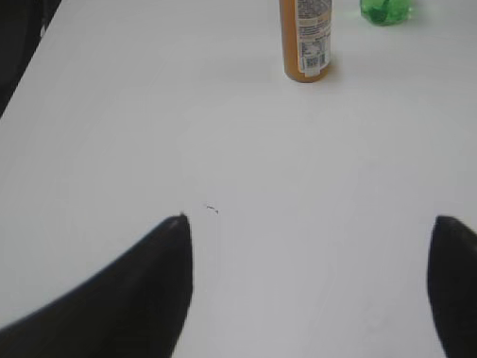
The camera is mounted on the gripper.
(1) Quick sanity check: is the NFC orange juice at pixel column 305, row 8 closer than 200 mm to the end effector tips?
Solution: No.
